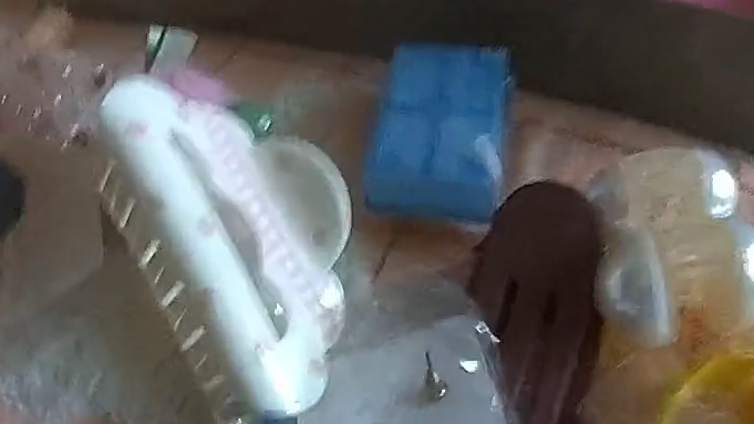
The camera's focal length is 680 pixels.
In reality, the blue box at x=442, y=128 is 3.0 centimeters wide.
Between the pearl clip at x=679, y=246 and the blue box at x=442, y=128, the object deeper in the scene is the blue box.
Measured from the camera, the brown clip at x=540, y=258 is 13.8 centimeters away.
